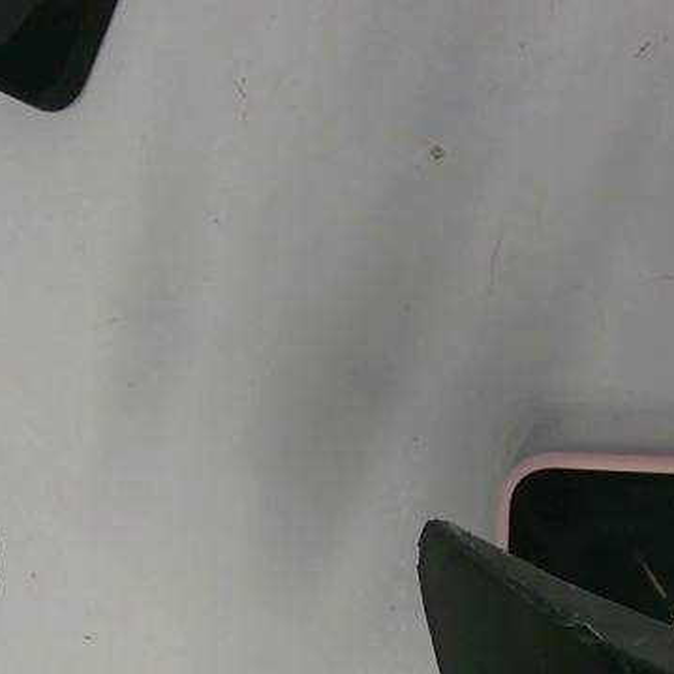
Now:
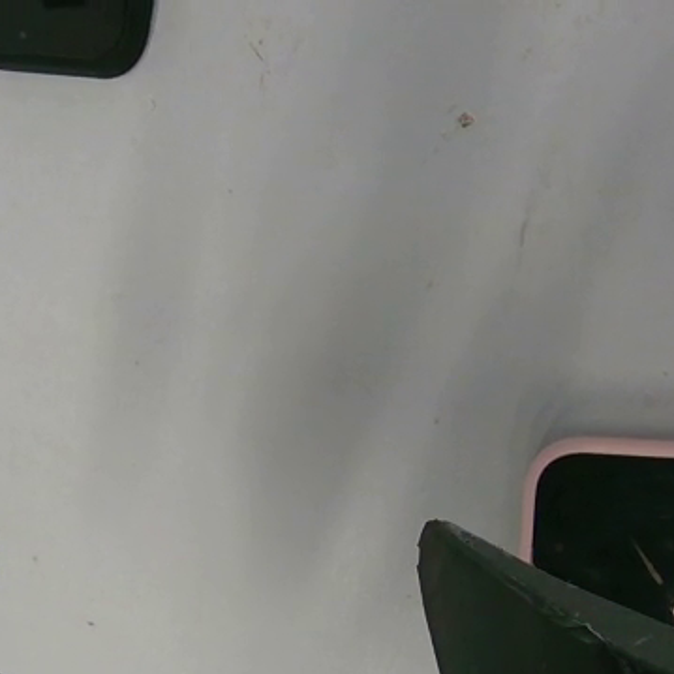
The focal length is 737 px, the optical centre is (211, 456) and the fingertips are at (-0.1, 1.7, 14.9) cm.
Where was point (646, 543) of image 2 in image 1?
[648, 555]
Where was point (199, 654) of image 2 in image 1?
[195, 666]
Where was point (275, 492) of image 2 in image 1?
[272, 505]
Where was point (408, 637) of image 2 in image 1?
[404, 642]
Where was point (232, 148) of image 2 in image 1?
[219, 179]
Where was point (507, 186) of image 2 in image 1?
[479, 215]
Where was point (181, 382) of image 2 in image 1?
[178, 402]
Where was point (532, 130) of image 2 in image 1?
[500, 162]
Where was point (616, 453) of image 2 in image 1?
[591, 468]
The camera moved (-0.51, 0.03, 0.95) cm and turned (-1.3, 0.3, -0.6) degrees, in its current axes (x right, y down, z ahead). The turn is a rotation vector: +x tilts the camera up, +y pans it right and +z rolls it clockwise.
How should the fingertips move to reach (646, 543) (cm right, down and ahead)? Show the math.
In image 1: (648, 555)
Lens distortion: small
With the camera's turn undone = (648, 555) rotated by (1.3, -0.3, 0.6) degrees = (641, 542)
Shift in x = 641 - 646 = -5 px, too small to triangulate
Estimated depth ≈ 19.8 cm
Right of the camera = (x - centre x) · depth / focal length = (646 - 211) · 19.8 / 737 = 11.7 cm
Down from the camera = (y - centre y) · depth / focal length = (543 - 456) · 19.8 / 737 = 2.3 cm
From the fingertips = (right, down, depth) - fingertips = (11.7, 2.3, 19.8) - (-0.1, 1.7, 14.9) = (11.8, 0.6, 4.9) cm
Between the fingers? no
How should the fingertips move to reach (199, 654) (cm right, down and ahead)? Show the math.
In image 1: (195, 666)
Lens distortion: small, but the parallax is too slight for a reliable depth
Estimated depth ≈ 27.2 cm
Right of the camera = (x - centre x) · depth / focal length = (199 - 211) · 27.2 / 737 = -0.4 cm
Down from the camera = (y - centre y) · depth / focal length = (654 - 456) · 27.2 / 737 = 7.3 cm
From the fingertips = (right, down, depth) - fingertips = (-0.4, 7.3, 27.2) - (-0.1, 1.7, 14.9) = (-0.3, 5.6, 12.3) cm
Between the fingers? no
